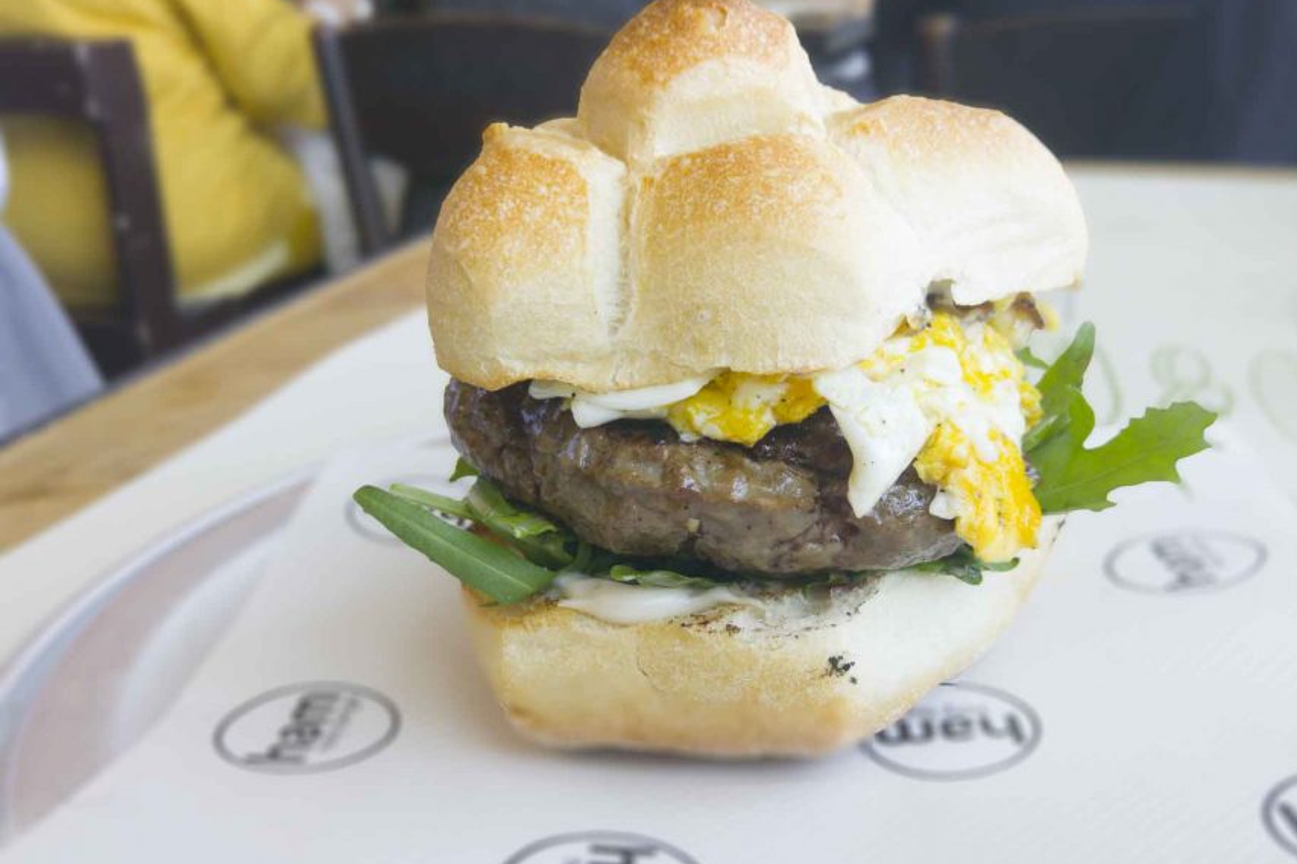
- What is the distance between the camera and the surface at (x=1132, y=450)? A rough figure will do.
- 36 centimeters.
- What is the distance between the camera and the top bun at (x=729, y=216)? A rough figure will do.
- 32 centimeters.
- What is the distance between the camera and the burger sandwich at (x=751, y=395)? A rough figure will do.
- 33 centimeters.
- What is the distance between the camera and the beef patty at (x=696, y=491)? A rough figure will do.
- 33 centimeters.
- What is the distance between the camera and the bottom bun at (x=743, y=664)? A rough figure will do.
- 33 centimeters.
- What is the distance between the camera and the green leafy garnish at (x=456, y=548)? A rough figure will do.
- 35 centimeters.
